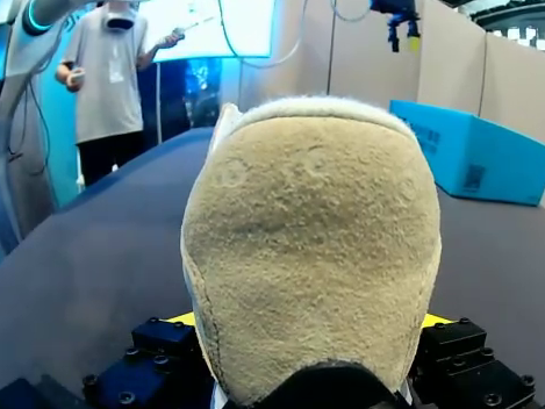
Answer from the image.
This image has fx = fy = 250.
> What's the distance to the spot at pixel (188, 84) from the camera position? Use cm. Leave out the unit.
191.0
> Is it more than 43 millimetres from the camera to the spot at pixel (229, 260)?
Yep
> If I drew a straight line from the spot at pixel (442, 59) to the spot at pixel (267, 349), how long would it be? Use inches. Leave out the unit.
83.9
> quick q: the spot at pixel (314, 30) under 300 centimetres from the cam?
Yep
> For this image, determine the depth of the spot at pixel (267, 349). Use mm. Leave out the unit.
56
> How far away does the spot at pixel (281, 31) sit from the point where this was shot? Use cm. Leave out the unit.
160.7
